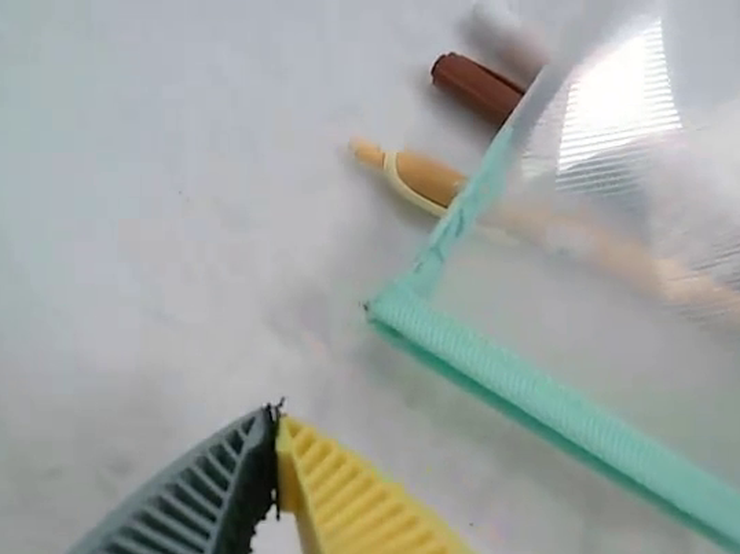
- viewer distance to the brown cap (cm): 19.0
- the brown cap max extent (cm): 2.9
